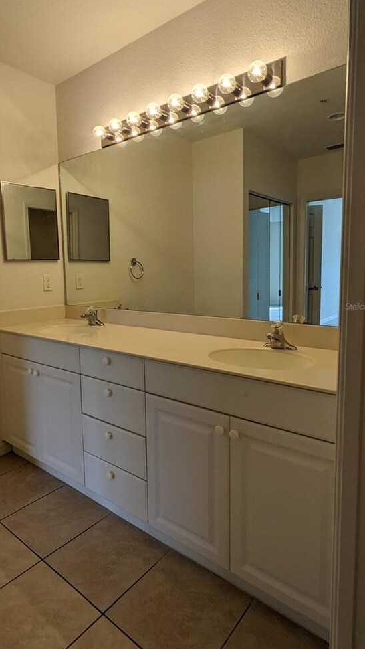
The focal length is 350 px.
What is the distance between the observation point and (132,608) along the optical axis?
1.26 meters

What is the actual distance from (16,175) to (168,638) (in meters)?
2.39

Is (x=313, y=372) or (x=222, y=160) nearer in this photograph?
(x=313, y=372)

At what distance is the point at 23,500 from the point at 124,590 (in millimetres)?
781

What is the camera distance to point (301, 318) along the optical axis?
1544mm

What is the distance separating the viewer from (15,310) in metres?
2.23

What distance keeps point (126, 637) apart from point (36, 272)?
195 cm

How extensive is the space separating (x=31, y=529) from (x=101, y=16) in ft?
8.05

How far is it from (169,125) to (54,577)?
6.93 ft

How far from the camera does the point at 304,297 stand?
1.54m

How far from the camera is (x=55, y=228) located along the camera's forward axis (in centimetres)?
240

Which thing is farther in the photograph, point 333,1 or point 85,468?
point 85,468

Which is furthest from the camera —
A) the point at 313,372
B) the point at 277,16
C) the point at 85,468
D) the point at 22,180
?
the point at 22,180

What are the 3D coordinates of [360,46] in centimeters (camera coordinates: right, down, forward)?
(29, -46, 57)

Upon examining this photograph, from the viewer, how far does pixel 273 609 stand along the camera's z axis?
49.6 inches

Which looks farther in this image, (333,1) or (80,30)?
(80,30)

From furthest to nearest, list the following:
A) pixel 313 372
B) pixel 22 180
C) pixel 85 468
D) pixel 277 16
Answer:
pixel 22 180 > pixel 85 468 > pixel 277 16 > pixel 313 372

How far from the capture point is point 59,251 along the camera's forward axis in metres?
2.44

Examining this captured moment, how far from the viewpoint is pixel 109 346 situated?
60.7 inches

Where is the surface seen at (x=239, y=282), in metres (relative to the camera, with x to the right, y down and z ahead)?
(0.28, -0.21, 1.71)

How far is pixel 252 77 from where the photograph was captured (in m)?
1.47

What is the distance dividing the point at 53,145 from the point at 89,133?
33cm

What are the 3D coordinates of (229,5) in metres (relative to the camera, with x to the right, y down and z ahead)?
(0.21, -1.41, 1.50)
